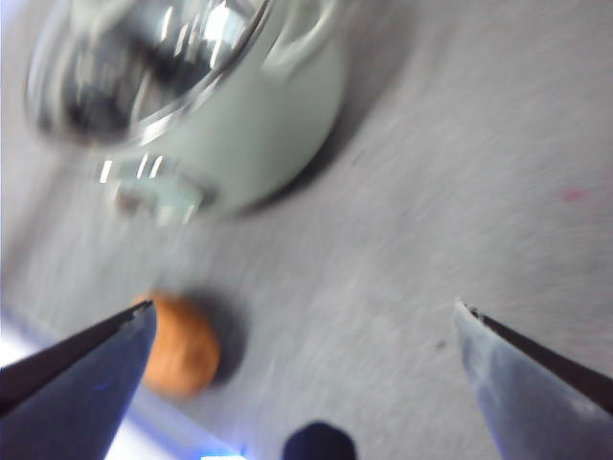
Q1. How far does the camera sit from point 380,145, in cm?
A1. 36.2

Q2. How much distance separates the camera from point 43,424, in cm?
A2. 6.1

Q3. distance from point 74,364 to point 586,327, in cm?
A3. 27.7

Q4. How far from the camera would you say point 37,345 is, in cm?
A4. 44.6

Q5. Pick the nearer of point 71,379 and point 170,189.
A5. point 71,379

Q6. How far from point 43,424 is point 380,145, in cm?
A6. 33.1

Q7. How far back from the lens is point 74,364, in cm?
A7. 7.0

